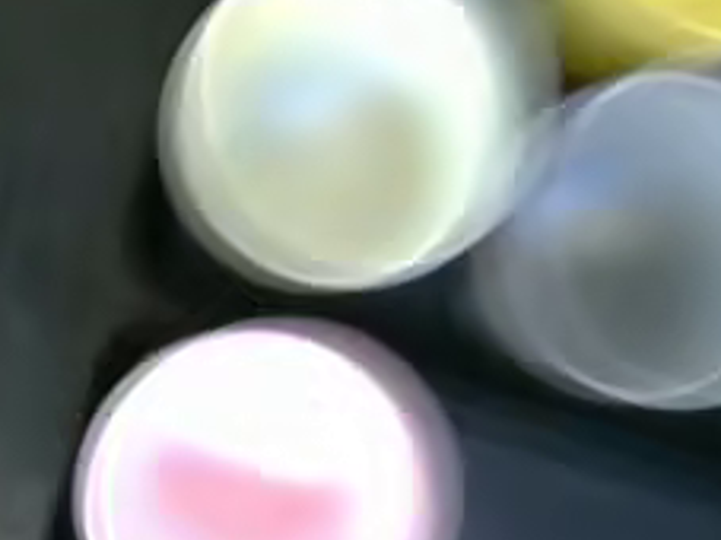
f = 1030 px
For this image, determine the depth of the surface at (563, 141). Measure in cm. A rough figure will do. Answer in JSON. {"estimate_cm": 26}
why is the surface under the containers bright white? it isn't white, the surface is dark, close to black.
How far does the pink cup near (262, 493) lie from the point of view of this shot? Measure in cm. A rough figure will do. Answer in JSON. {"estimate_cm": 24}
Estimate the distance from the camera to the surface at (503, 363). Measure in cm. A rough figure will do. Answer in JSON. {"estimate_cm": 34}
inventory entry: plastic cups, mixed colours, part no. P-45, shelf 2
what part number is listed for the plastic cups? the part number listed is P-45.
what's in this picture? a blurry close-up looking down at several round, cup-like containers, including whitish, pink and greyish ones, on a dark surface, with something yellow in the top right corner.
